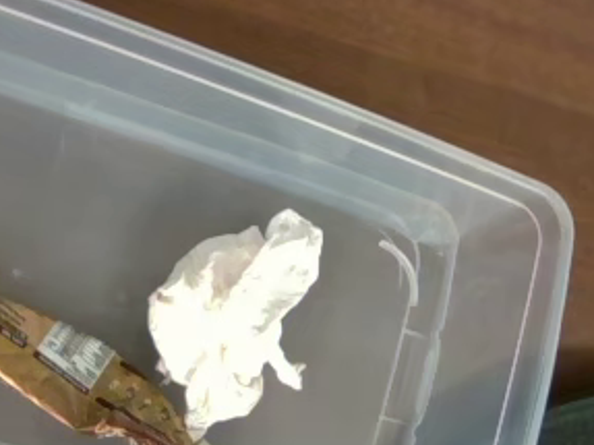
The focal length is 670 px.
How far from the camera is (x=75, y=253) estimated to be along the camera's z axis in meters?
0.33

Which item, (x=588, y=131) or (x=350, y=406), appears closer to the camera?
(x=350, y=406)

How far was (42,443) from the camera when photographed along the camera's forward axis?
30.9cm

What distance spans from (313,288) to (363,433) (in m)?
0.08

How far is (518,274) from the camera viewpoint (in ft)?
0.94

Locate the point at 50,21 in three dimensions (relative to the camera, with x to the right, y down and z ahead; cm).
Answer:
(-9.2, -7.4, 25.7)

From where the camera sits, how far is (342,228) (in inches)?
14.21

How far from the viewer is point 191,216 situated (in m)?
0.34

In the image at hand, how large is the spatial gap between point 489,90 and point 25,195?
262 mm

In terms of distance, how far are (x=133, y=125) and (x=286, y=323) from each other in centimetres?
12.7

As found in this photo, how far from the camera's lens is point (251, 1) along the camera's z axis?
0.38 m

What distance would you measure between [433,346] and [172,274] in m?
0.15

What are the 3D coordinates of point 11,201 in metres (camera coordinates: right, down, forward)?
(-0.139, -0.010, 0.328)

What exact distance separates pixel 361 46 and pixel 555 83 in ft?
0.40

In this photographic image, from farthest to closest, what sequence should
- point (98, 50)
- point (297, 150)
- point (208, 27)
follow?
1. point (208, 27)
2. point (297, 150)
3. point (98, 50)

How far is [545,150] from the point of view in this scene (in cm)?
40.1

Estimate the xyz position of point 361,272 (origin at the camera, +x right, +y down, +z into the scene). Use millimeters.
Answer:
(34, 27, 360)

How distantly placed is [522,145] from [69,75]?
252 millimetres

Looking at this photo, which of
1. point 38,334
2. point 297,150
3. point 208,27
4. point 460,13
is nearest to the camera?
point 38,334

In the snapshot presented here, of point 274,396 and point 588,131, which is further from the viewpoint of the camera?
point 588,131

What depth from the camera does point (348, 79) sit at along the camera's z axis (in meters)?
0.38

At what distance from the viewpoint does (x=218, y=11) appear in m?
0.37
